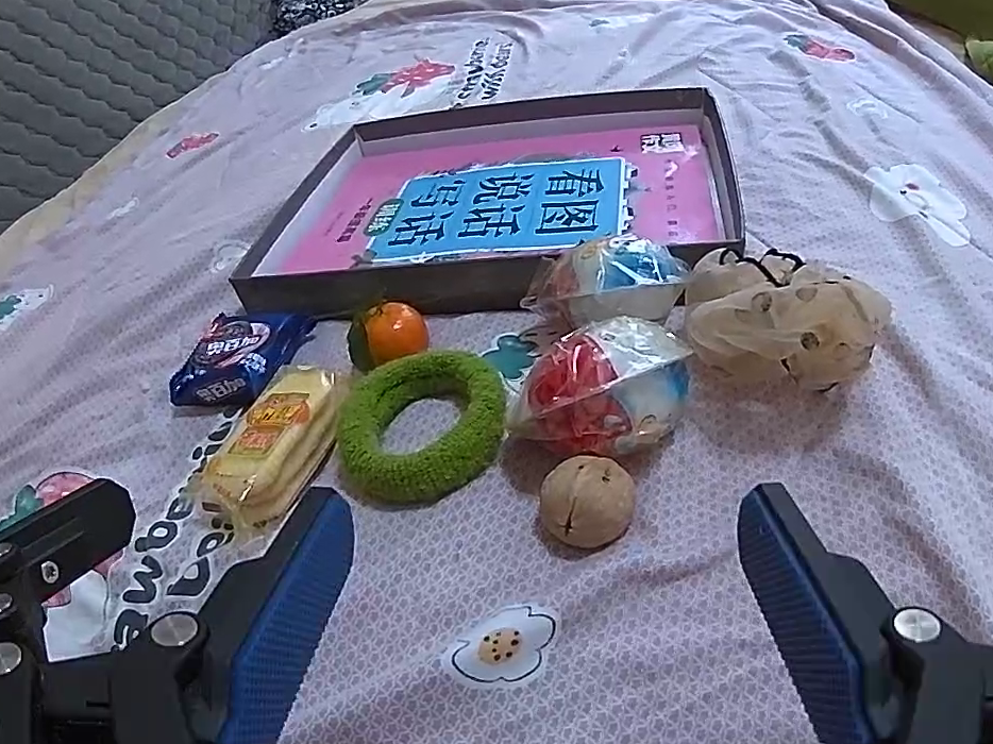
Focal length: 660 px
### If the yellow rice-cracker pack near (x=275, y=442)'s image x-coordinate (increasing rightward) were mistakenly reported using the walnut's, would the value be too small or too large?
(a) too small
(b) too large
(b) too large

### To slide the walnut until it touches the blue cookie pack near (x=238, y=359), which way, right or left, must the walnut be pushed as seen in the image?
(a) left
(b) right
(a) left

